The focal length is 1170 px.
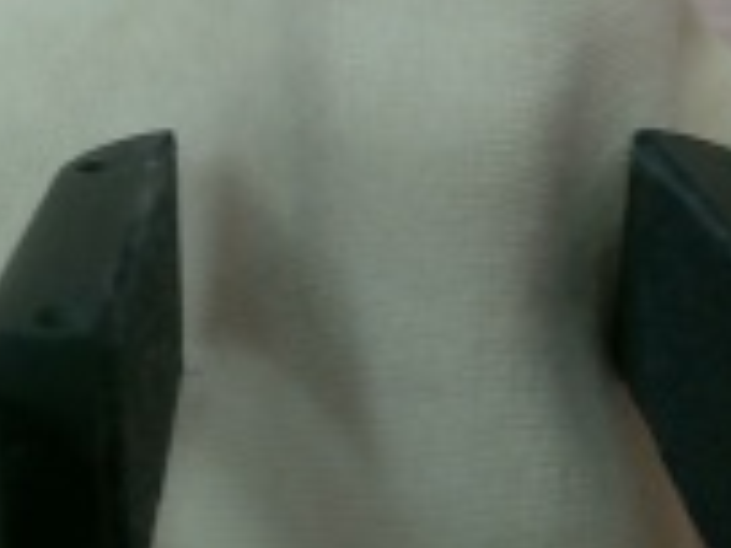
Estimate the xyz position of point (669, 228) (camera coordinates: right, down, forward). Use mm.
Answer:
(23, -4, 91)

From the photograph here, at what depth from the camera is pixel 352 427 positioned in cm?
10.3

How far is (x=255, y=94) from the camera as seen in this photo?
0.349 feet

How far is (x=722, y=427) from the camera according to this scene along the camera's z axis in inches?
3.28

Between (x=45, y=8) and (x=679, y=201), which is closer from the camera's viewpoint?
(x=679, y=201)

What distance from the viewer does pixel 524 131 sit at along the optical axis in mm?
98

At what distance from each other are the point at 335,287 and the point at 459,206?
0.043 ft

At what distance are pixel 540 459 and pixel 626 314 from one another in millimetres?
14

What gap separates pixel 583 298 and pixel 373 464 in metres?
0.023

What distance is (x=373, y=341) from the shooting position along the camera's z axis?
101 millimetres

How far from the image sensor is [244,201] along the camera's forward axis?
0.107 m

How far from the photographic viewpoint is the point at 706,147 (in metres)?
0.099

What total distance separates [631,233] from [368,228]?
22mm

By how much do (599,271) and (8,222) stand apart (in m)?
0.058

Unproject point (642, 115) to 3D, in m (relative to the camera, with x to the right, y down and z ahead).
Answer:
(0.024, -0.014, 0.102)

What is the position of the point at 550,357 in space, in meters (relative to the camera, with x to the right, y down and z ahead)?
(0.015, 0.007, 0.100)

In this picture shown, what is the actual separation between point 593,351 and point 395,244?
0.019 metres

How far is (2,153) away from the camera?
0.380ft

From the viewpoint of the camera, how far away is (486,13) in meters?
0.098
